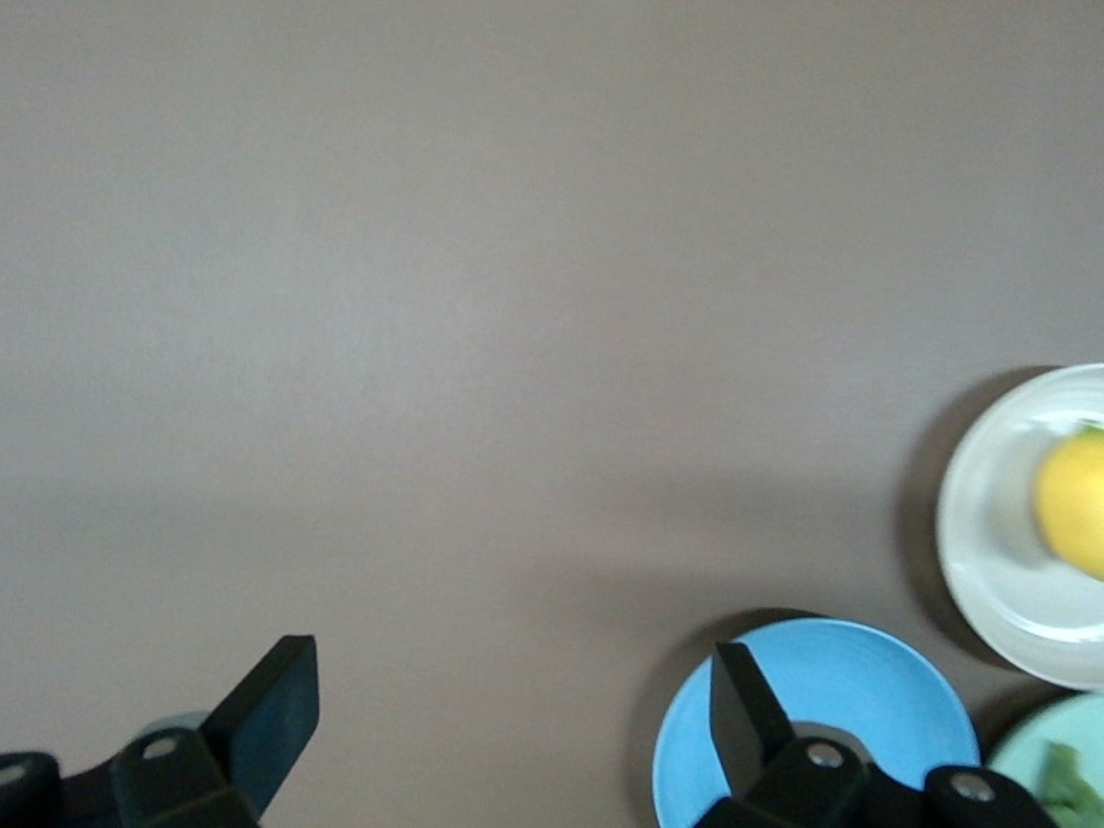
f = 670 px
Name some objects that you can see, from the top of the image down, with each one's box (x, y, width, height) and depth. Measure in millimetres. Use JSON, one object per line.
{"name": "white plate", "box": [937, 364, 167, 326], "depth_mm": 421}
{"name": "blue plate", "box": [652, 618, 328, 210], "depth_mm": 421}

